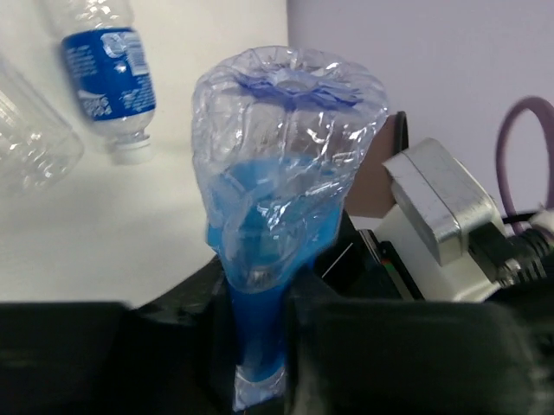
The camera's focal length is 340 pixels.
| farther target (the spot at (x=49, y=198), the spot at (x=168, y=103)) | the spot at (x=168, y=103) |
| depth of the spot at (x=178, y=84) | 0.43 meters |
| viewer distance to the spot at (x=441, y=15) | 0.65 meters |
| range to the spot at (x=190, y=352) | 0.05 meters |
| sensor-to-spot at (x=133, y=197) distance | 0.37 meters |
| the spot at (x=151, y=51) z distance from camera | 0.39 meters |
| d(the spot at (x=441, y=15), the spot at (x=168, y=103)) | 0.56 meters |
